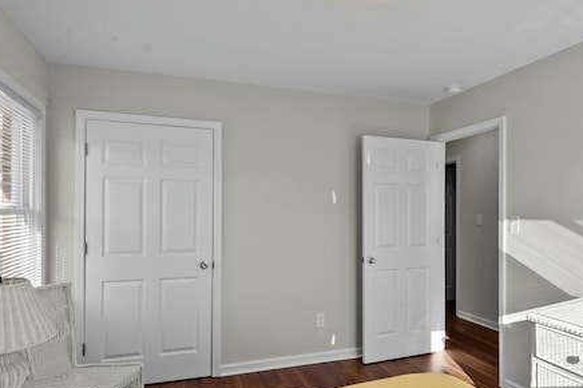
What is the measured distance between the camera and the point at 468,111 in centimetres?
351

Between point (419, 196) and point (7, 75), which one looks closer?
point (7, 75)

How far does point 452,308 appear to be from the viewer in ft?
18.0

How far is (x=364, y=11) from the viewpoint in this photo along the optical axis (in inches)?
87.6

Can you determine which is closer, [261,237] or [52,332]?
[52,332]

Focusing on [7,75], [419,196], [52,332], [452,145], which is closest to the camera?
[52,332]

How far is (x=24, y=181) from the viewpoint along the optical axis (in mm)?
2801

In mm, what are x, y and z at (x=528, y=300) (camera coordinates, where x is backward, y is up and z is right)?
(-2837, -738, 1651)

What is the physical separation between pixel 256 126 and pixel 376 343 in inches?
84.8

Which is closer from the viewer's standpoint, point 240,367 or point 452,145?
point 240,367

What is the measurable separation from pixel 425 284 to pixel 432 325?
1.30 ft

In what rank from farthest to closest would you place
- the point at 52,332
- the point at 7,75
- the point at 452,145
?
1. the point at 452,145
2. the point at 7,75
3. the point at 52,332

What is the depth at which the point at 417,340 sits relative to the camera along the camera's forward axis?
3.85 meters

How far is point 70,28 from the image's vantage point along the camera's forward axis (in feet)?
8.43

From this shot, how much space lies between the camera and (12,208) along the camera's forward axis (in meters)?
2.58

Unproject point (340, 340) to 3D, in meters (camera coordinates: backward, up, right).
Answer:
(-3.80, -1.31, 0.45)

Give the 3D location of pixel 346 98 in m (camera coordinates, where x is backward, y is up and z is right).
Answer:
(-3.84, 0.87, 0.51)

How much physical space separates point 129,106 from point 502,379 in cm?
347

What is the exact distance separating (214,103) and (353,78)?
1.14m

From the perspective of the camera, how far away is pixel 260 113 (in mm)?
3595

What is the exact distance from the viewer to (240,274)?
354 centimetres

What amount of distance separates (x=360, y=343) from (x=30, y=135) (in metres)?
3.06

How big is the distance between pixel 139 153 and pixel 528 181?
113 inches
